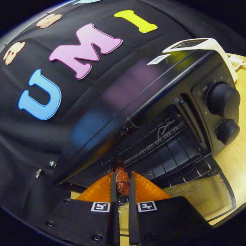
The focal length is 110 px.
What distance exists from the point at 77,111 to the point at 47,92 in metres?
0.24

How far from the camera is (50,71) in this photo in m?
0.47

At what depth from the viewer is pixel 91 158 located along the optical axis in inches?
4.35

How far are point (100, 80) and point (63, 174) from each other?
1.765ft

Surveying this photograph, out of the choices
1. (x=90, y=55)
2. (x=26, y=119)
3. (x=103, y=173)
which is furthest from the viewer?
(x=26, y=119)

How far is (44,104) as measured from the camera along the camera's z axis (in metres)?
0.56

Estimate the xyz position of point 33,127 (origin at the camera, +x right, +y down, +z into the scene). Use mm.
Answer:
(-623, 31, 597)

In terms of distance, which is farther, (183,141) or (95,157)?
(183,141)

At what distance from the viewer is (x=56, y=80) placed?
1.667 ft

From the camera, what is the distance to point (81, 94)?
1.872 feet

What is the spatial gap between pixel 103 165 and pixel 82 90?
473 millimetres

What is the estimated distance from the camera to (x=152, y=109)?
8.0 centimetres

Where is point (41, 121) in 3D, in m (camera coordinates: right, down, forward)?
(-0.536, -0.021, 0.597)

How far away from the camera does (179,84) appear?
68 millimetres

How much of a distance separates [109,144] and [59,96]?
1.996 ft

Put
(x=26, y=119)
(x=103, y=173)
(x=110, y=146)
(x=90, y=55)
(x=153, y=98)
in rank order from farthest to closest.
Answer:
1. (x=26, y=119)
2. (x=90, y=55)
3. (x=103, y=173)
4. (x=110, y=146)
5. (x=153, y=98)

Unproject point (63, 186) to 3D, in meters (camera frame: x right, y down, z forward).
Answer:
(-0.115, 0.137, 0.158)

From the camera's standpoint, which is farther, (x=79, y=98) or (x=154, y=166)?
(x=79, y=98)

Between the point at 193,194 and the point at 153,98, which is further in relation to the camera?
the point at 193,194

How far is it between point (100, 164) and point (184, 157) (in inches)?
8.04

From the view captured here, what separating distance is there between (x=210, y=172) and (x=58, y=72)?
0.75 meters

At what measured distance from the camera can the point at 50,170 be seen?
0.68m

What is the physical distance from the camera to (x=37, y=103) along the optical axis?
1.784ft
